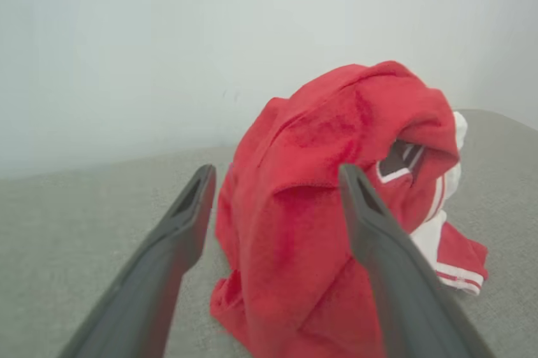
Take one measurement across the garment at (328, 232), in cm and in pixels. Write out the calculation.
Physical size: about 18.2 cm
Edge pixels: (244, 345), (436, 90)
Size in pixels = sqrt((436 - 244)^2 + (345 - 90)^2) = 319 px
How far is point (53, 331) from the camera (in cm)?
18.3
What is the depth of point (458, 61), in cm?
67.9
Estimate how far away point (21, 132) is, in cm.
46.4
